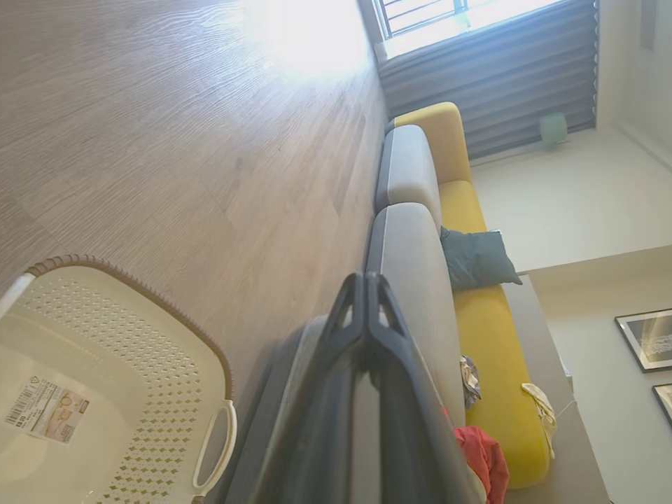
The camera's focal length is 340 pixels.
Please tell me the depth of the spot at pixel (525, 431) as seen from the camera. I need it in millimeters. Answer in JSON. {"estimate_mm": 1304}
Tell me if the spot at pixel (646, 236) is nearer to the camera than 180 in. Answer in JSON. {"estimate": true}
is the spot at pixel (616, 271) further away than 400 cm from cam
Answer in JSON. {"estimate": false}
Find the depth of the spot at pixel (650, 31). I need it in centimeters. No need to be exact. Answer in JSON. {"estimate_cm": 208}
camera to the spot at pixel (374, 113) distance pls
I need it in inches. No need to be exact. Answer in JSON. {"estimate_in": 101}
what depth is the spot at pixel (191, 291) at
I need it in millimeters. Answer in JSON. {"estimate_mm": 667}
